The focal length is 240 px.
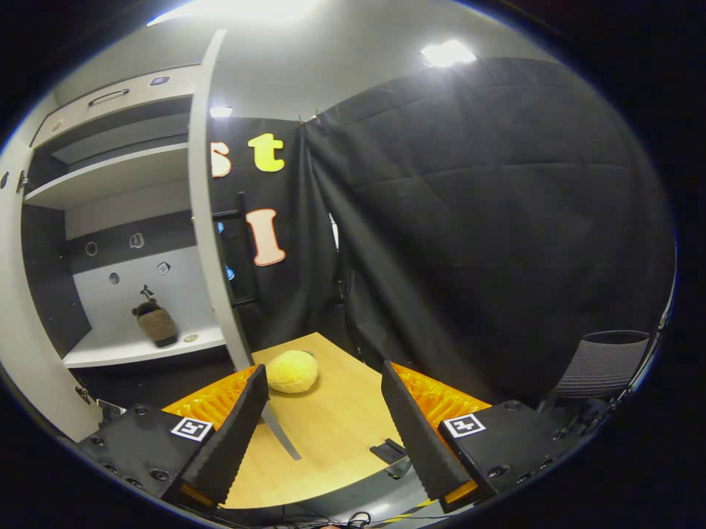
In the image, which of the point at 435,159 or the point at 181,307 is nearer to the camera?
the point at 181,307

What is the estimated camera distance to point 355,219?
109.3 cm

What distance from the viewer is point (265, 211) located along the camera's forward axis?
1109mm

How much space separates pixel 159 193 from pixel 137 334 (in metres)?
0.466

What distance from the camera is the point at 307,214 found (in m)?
1.245

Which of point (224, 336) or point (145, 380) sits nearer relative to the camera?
point (224, 336)

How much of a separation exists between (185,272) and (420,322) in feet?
2.865

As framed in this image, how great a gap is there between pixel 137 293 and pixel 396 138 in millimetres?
1154

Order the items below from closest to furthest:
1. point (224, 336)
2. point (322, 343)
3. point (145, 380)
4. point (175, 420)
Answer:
1. point (175, 420)
2. point (224, 336)
3. point (145, 380)
4. point (322, 343)

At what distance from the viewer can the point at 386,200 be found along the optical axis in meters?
0.932

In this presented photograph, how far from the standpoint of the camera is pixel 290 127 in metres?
1.232

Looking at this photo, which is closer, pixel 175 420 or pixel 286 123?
pixel 175 420

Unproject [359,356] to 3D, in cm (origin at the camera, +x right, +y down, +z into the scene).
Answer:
(4.9, 55.5, 116.3)

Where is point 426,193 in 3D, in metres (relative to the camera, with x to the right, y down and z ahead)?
(0.281, -0.297, 0.809)

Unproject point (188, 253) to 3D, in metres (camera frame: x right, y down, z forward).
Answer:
(-0.482, -0.042, 0.569)

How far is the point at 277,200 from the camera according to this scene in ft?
3.803

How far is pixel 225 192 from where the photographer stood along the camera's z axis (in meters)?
0.963

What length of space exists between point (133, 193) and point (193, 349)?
0.564 meters

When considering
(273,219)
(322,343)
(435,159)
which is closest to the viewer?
(435,159)

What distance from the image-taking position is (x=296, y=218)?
1233 mm

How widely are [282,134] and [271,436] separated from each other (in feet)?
5.338

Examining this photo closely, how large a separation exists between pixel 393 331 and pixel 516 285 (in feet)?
1.991

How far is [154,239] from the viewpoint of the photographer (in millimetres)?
498
